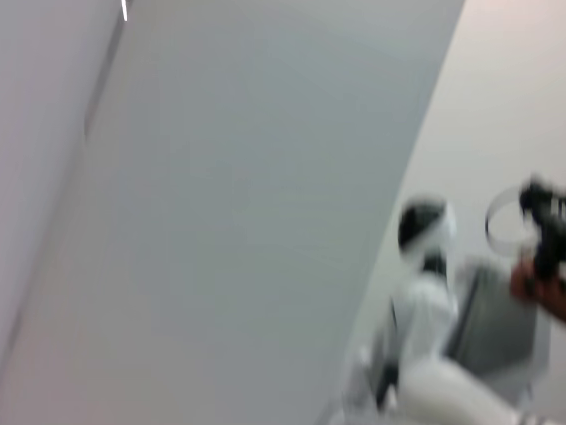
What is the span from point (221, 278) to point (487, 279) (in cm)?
149.2

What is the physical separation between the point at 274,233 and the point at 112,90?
26.6 cm

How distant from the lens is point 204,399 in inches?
29.43

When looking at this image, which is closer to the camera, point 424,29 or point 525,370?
point 424,29

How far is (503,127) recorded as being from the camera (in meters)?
2.918

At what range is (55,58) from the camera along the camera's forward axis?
598 mm

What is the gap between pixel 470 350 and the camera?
1980mm

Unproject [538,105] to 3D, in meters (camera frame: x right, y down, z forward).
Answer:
(1.207, -0.506, 2.936)

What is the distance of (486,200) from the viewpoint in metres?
2.875

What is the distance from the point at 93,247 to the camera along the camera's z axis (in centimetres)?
75.1

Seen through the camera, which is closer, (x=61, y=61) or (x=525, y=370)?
(x=61, y=61)

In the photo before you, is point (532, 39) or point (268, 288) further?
point (532, 39)

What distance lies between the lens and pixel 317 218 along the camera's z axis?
74.7cm

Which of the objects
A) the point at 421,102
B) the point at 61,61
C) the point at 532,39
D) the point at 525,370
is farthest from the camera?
the point at 532,39

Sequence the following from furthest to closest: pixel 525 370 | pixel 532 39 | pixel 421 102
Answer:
pixel 532 39
pixel 525 370
pixel 421 102

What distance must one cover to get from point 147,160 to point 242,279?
0.617ft

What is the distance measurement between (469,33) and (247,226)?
2557mm

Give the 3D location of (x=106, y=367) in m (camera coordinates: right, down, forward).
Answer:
(-0.217, 0.191, 0.750)

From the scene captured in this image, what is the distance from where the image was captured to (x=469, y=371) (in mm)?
1965

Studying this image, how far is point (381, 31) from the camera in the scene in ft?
2.452

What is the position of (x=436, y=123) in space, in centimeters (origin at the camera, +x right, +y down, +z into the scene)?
(72.6, -42.2, 291.4)

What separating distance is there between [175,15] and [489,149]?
241.4 centimetres

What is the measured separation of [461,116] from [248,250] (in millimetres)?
2399
